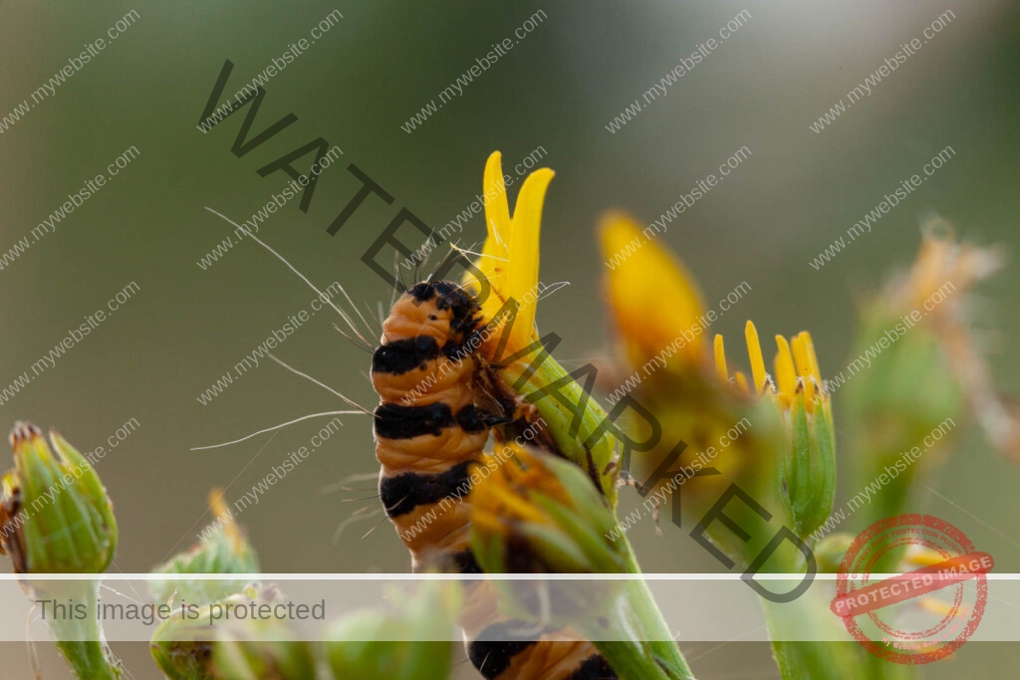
The spot at pixel (861,446) is at a depth of 6.5 cm.
The distance separating the wilted flower head at (954,322) and the green flower bud at (542,518) is roughly 2.4 cm.
The depth of the yellow flower petal at (525,254) is 6.1 cm.
